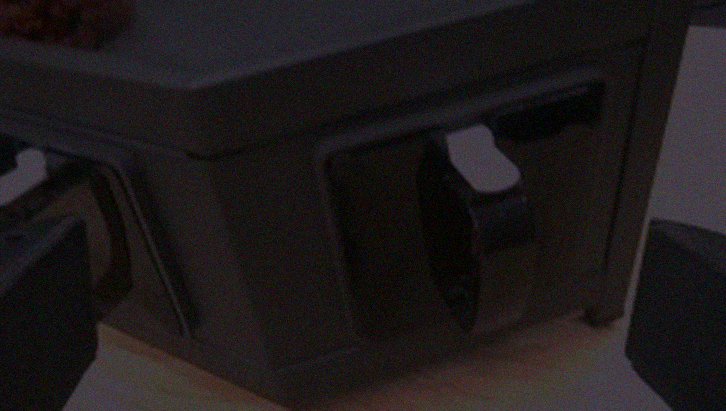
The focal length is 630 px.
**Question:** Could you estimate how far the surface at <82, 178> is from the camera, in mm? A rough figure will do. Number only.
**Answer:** 183

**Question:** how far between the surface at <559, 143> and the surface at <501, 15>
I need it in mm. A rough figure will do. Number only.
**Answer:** 44

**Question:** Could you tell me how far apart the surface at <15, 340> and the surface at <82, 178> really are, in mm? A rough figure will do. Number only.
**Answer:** 125

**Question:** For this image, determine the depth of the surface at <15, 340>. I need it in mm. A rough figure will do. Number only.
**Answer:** 69

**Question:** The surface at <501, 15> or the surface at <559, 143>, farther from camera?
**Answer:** surface at <559, 143>

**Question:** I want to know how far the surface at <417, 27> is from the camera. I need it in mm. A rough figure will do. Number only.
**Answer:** 155

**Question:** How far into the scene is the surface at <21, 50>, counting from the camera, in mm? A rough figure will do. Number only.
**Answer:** 174

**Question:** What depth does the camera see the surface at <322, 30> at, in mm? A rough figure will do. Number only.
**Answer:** 206

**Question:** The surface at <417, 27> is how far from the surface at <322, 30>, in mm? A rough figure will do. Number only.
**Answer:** 60

